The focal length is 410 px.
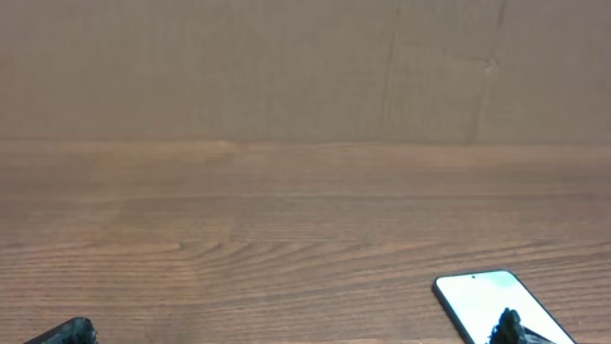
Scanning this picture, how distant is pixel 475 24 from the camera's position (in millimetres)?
577

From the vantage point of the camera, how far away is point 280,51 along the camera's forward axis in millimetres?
578

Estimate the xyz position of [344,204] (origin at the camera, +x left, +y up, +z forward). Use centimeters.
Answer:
(-4.5, -3.8, 47.4)

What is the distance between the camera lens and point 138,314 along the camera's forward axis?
0.313m

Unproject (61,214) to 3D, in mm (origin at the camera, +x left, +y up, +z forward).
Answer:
(265, -46, 437)

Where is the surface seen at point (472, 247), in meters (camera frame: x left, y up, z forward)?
(-0.166, -0.075, 0.407)

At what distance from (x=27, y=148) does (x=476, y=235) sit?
0.607 meters

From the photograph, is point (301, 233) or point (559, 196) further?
point (559, 196)

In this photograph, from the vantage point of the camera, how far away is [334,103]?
0.613 metres

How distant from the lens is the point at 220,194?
0.485m

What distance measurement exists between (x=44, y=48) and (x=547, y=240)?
0.662m

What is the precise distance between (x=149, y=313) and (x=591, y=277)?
0.390m

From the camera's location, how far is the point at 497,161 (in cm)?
59.1

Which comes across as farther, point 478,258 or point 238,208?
point 238,208

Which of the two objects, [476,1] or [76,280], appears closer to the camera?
[76,280]

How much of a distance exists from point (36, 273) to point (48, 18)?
0.362m

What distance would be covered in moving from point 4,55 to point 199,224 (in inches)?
15.40

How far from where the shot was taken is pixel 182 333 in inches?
11.74

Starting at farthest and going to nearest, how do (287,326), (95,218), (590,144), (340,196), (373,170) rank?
(590,144)
(373,170)
(340,196)
(95,218)
(287,326)

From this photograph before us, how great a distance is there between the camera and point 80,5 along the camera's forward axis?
0.538m

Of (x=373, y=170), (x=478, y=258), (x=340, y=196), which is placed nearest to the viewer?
(x=478, y=258)

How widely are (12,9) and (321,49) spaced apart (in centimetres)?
40.8

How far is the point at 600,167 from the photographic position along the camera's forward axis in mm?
585
